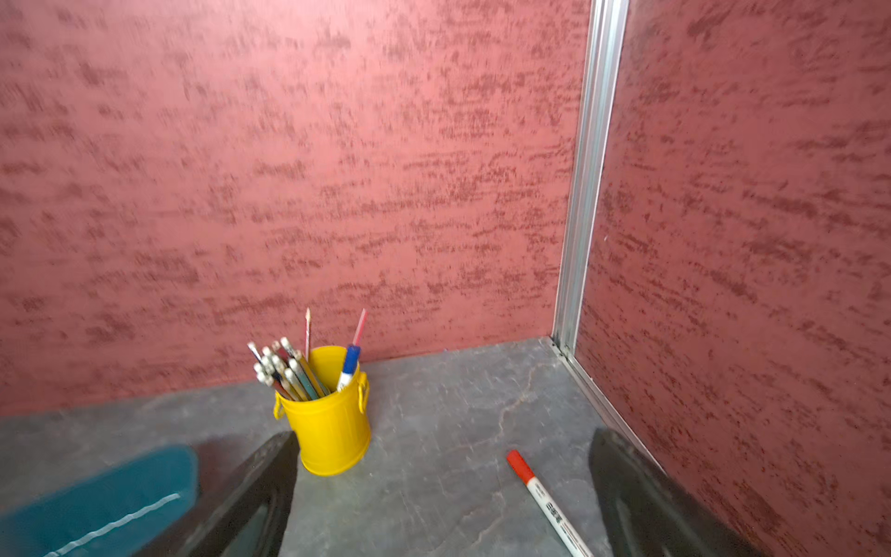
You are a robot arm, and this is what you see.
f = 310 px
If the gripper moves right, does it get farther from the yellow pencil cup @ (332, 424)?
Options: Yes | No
Yes

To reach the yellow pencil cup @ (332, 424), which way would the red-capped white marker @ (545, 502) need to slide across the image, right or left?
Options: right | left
left

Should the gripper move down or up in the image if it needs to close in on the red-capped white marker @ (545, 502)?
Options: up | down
down

